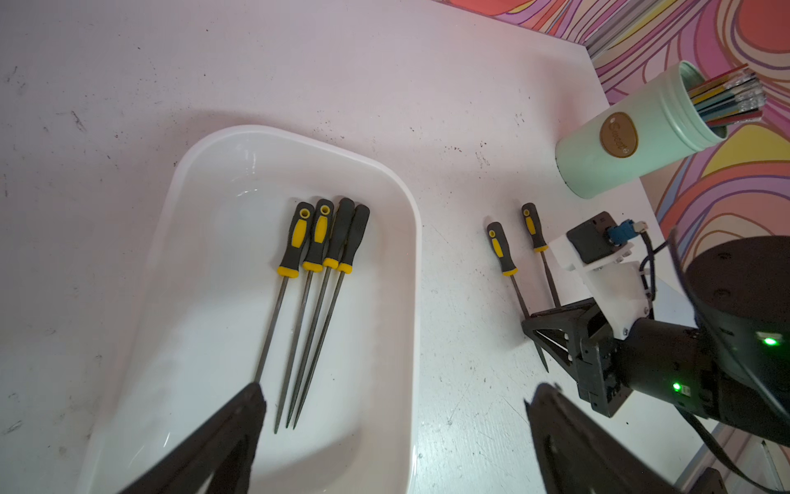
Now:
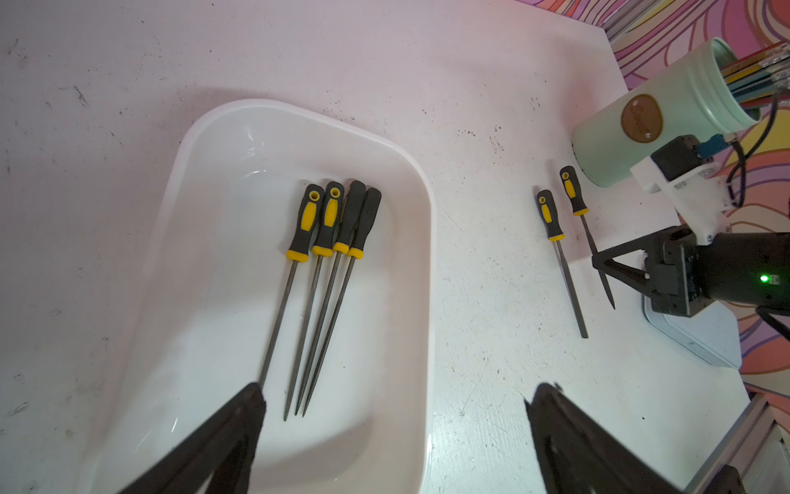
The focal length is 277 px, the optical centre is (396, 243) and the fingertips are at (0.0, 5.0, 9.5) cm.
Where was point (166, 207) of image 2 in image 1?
[162, 227]
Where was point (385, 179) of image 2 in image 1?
[373, 196]
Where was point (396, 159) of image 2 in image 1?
[383, 178]
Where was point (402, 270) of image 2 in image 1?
[390, 283]
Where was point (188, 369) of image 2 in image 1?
[180, 384]
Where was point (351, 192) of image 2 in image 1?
[340, 209]
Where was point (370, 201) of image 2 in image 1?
[359, 218]
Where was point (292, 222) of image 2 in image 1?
[283, 239]
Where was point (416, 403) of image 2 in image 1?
[403, 413]
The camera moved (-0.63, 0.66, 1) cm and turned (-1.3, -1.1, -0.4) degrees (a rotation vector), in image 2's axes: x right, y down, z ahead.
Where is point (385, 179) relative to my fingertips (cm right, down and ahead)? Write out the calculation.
Same point in image 1: (373, 196)
Lens distortion: small
With the camera's turn undone = (373, 196) rotated by (1.3, 1.1, 0.4) degrees = (379, 189)
Disparity in y = 189 - 179 = 10 px
Pixels from centre = 189 - 243 = -54 px
Depth = (focal length * move down - pixels from centre * move ahead) / disparity = (277 * 0.66 - (-54) * 1) / 10 = (182.82 - (-54)) / 10 = 236.82 / 10 = 23.7 cm
Right of the camera: about -1.0 cm
Down from the camera: about -5.1 cm
Offset = (right, down, depth) - fingertips = (-1.0, -5.1, 23.7) - (0.0, 5.0, 9.5) = (-1.0, -10.1, 14.2) cm
Would closing now pinch that exact spot? no
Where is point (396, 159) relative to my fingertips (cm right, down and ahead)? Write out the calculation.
Same point in image 1: (383, 178)
Lens distortion: small
With the camera's turn undone = (383, 178) rotated by (1.3, 1.1, 0.4) degrees = (389, 171)
Disparity in y = 171 - 159 = 12 px
Pixels from centre = 171 - 243 = -72 px
Depth = (focal length * move down - pixels from centre * move ahead) / disparity = (277 * 0.66 - (-72) * 1) / 12 = (182.82 - (-72)) / 12 = 254.82 / 12 = 21.2 cm
Right of the camera: about 0.0 cm
Down from the camera: about -6.1 cm
Offset = (right, down, depth) - fingertips = (0.0, -6.1, 21.2) - (0.0, 5.0, 9.5) = (0.0, -11.1, 11.7) cm
Would closing now pinch that exact spot? no
